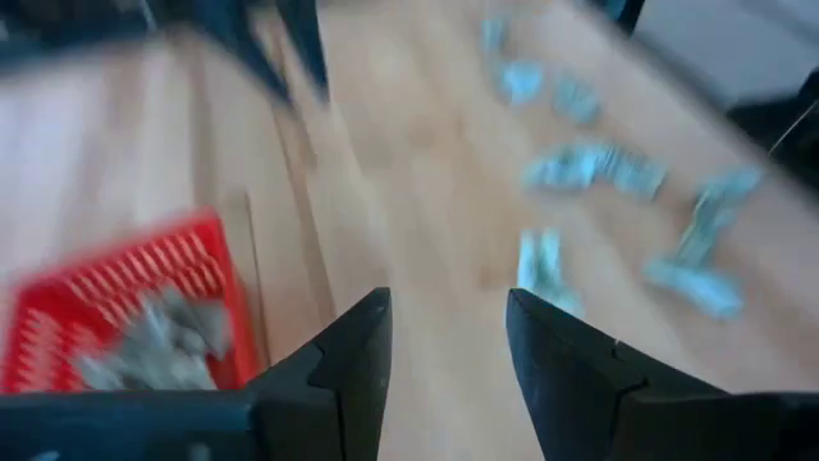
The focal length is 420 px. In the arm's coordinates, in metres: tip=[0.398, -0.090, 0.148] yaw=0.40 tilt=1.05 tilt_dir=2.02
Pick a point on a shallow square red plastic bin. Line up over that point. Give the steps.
Shallow square red plastic bin: at (74, 302)
Spot straight below the gripper: (456, 439)
Error right in the picture ≈ -0.215 m
Error up in the picture ≈ 0.067 m
Picture right, in the arm's axes = (cos(yaw), sin(yaw)) = (cos(0.40), sin(0.40)) = (0.921, 0.389)
Picture up, in the arm's axes = (-sin(yaw), cos(yaw)) = (-0.389, 0.921)
Move = error right * picture right + error up * picture up = -0.215 * (0.921, 0.389) + 0.067 * (-0.389, 0.921) = (-0.224, -0.022) m
Goal = tip + move = (0.398, -0.090) + (-0.224, -0.022) = (0.174, -0.112) m
Length of the move = sqrt((-0.224)^2 + (-0.022)^2) = 0.225 m
Lined up already (within 0.02 m)? 0.225 >= 0.02, so no
